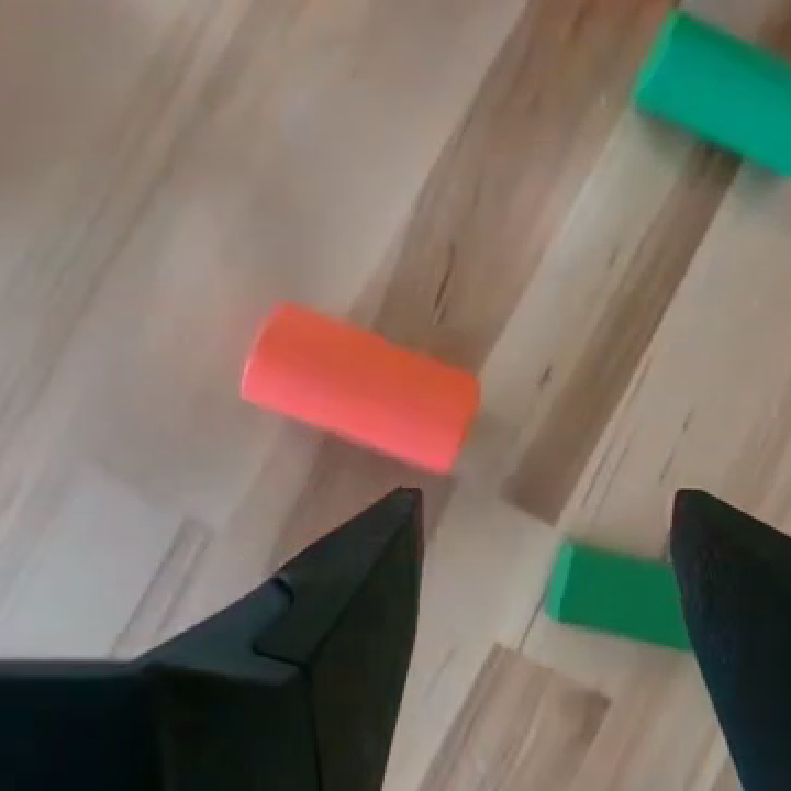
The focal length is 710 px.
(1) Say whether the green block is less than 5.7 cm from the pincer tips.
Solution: Nope
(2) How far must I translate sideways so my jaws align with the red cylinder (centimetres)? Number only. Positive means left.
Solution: 4.7
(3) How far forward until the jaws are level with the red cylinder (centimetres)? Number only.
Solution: 8.6
